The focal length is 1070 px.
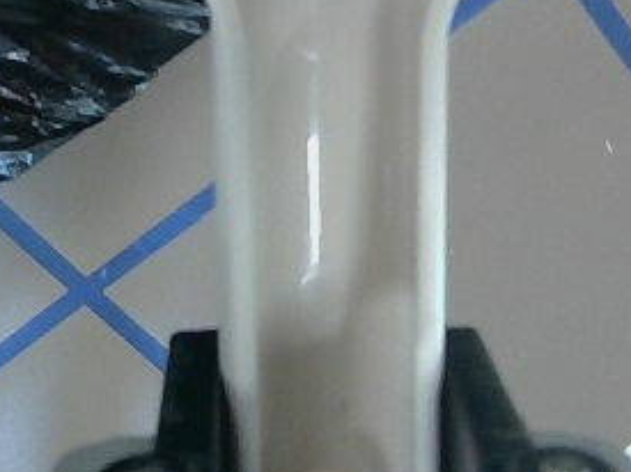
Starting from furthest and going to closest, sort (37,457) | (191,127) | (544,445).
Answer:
1. (37,457)
2. (191,127)
3. (544,445)

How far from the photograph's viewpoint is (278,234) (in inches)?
5.81

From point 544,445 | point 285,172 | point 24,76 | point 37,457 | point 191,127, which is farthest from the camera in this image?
point 37,457

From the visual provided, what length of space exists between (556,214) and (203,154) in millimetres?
151

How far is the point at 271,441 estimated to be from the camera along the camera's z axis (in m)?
0.150

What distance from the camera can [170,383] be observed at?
14.2cm

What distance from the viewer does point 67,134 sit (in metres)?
0.301

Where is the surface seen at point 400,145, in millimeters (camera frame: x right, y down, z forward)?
(11, -12, 145)

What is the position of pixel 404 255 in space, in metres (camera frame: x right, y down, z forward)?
(0.012, 0.003, 0.147)

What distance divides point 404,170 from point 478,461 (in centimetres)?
4.0

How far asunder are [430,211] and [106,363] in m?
0.346

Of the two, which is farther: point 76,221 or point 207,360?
point 76,221

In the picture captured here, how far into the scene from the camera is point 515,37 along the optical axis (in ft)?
1.368

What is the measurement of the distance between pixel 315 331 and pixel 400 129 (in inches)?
1.18

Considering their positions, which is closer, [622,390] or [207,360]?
[207,360]

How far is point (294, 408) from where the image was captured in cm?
15.0

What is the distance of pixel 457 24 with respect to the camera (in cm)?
41.0

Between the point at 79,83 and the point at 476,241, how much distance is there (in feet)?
0.712

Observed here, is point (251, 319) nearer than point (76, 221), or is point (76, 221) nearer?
point (251, 319)

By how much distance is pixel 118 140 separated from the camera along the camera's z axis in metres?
0.417

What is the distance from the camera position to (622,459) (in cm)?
12.2

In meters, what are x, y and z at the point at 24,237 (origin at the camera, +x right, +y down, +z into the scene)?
(-0.119, 0.001, 0.435)

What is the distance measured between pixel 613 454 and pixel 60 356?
37.3 centimetres
